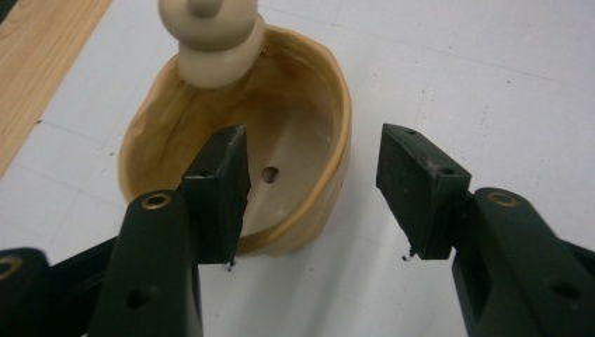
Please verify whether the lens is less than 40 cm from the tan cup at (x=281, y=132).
yes
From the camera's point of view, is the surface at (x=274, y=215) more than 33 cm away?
no
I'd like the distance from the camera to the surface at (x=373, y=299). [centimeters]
14.6 cm
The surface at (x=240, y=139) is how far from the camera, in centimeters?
10.2 cm
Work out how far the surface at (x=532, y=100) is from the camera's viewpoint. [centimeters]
16.7 cm
